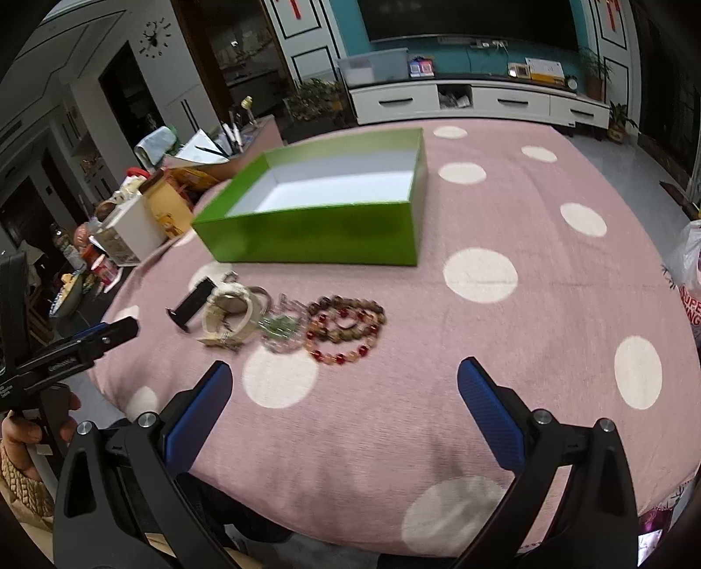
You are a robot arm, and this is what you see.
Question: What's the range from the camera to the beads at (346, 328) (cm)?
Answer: 23.0 centimeters

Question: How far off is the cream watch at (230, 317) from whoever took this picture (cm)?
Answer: 27.6 centimeters

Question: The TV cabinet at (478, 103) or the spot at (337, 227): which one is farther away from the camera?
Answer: the TV cabinet at (478, 103)

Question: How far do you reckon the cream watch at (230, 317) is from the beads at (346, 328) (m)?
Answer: 0.135 meters

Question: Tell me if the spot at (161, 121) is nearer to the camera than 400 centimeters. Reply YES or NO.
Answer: YES

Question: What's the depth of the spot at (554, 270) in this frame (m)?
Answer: 0.207 meters

